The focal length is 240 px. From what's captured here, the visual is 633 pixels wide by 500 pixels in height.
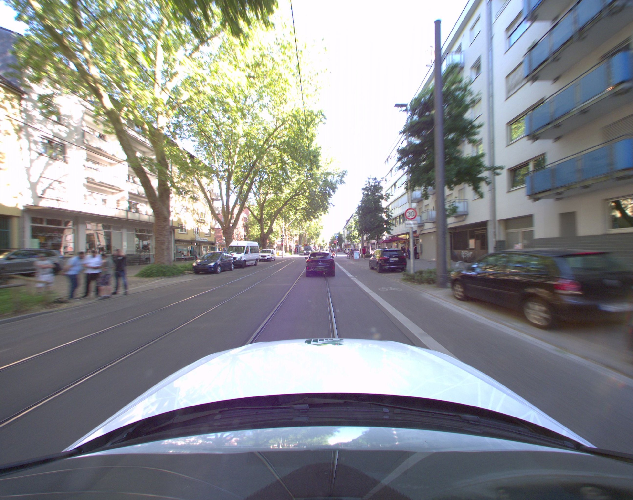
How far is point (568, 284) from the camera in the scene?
405 cm

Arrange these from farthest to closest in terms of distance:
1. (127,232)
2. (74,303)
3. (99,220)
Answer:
(127,232) > (99,220) > (74,303)

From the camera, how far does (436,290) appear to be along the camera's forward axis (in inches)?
331

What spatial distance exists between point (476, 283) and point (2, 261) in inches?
899

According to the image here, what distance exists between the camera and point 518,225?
1386cm

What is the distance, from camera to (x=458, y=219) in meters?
19.2

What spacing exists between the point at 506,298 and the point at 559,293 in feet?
3.61

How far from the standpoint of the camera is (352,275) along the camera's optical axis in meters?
13.9

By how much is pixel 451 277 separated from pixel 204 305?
24.3 ft

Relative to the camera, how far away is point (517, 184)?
13.7m

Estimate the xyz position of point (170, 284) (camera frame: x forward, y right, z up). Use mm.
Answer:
(11884, -7567, -1798)

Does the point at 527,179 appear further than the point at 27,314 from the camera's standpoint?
Yes

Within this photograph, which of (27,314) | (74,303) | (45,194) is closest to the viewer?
(27,314)

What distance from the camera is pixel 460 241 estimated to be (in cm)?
1966

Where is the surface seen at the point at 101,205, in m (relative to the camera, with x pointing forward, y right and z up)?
(23.61, -21.90, 4.26)

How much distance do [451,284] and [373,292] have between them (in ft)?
8.10

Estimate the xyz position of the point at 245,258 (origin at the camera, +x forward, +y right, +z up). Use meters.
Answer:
(22.51, -7.15, -0.94)

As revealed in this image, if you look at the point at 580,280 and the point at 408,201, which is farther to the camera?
the point at 408,201

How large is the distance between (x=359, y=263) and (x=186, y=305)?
19.2 m

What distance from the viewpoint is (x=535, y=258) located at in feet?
15.4

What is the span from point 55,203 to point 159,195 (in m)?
11.1

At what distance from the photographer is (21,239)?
54.1 feet
